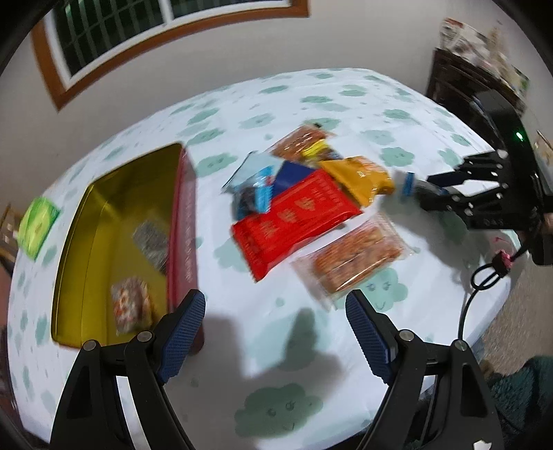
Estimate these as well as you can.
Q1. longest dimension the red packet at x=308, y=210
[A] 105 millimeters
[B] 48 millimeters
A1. [A]

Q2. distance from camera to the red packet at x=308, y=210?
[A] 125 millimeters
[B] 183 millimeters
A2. [B]

